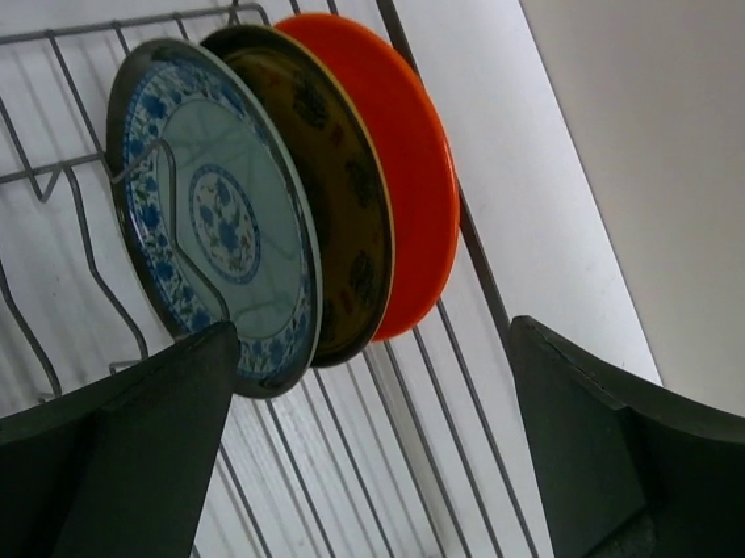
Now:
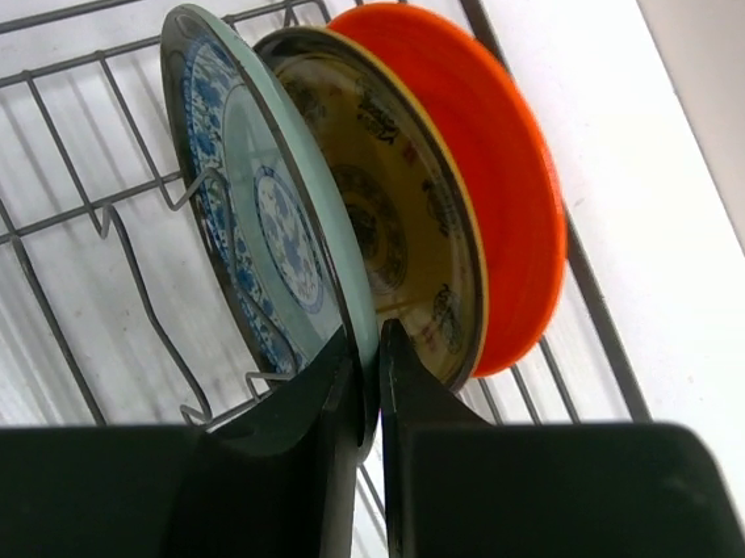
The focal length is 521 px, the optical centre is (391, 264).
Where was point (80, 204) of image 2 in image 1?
[20, 169]
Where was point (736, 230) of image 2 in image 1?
[611, 241]
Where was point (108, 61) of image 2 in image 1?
[57, 40]
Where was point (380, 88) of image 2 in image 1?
[315, 81]
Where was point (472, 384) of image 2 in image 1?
[382, 361]
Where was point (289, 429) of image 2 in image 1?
on the gripper
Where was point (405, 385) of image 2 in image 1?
on the gripper
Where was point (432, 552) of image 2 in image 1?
on the gripper
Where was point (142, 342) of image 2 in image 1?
[72, 306]
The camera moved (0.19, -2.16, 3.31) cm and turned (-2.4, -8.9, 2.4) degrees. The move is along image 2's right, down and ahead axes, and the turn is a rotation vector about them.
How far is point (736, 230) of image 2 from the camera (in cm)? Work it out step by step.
Match in image 1: (611, 241)
Lens distortion: small
Corrected for the turn = (611, 241) rotated by (2.4, 8.9, -2.4) degrees = (713, 204)
Parallax in y = 204 - 230 = -26 px
Pixels from centre = 204 - 264 = -60 px
Depth = (focal length * move down - pixels from centre * move ahead) / parallax = (521 * (-2.16) - (-60) * 3.31) / (-26) = (-1125.36 - (-198.6)) / (-26) = -926.76 / (-26) = 35.6 cm
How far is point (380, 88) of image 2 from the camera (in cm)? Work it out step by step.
Match in image 1: (315, 81)
Lens distortion: small
Corrected for the turn = (315, 81) rotated by (2.4, 8.9, -2.4) degrees = (388, 60)
Parallax in y = 60 - 88 = -28 px
Pixels from centre = 60 - 264 = -204 px
Depth = (focal length * move down - pixels from centre * move ahead) / parallax = (521 * (-2.16) - (-204) * 3.31) / (-28) = (-1125.36 - (-675.24)) / (-28) = -450.12 / (-28) = 16.1 cm
